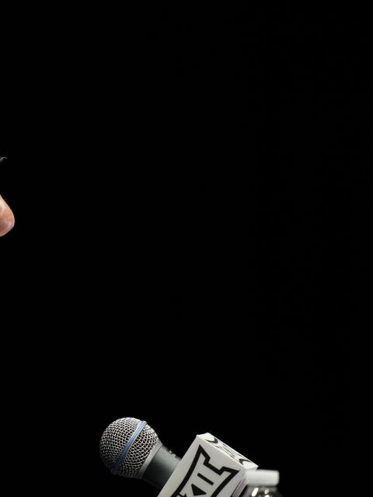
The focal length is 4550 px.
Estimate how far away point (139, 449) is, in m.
3.586
